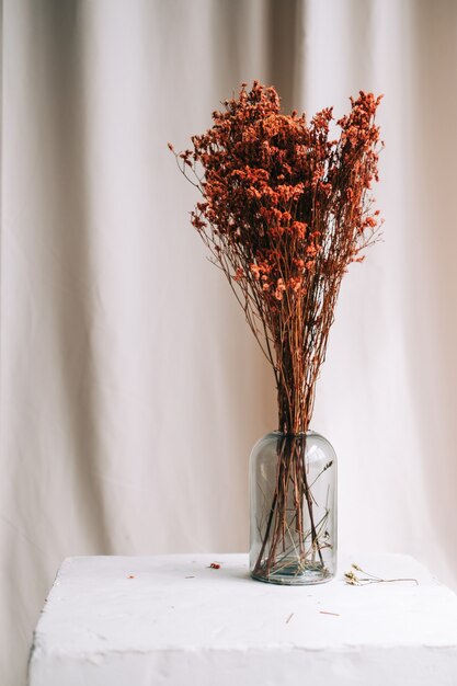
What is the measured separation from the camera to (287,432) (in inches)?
51.9

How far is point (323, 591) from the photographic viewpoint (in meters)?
1.28

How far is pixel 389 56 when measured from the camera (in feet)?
6.50

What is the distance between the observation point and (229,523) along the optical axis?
1.99m

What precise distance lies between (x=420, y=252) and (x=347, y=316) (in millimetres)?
228

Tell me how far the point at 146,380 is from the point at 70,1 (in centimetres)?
86

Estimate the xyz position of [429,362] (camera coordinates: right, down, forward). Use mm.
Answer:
(459, 44, 1995)

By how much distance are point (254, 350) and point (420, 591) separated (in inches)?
31.5

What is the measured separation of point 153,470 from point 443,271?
800mm

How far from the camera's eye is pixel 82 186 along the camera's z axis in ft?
6.37

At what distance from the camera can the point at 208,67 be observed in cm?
197

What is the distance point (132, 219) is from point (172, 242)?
0.10 m

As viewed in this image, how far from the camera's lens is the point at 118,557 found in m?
1.49

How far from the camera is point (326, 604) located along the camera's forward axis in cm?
122

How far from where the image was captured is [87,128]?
6.36 ft

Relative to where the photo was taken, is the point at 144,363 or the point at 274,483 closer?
the point at 274,483

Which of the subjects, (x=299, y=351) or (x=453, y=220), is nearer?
(x=299, y=351)

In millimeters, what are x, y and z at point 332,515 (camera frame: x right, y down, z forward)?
(158, 261, 1320)

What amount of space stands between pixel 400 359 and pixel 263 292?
0.78 meters

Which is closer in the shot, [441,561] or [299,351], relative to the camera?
[299,351]

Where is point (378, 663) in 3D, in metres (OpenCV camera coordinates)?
(0.19, 0.40, 1.08)
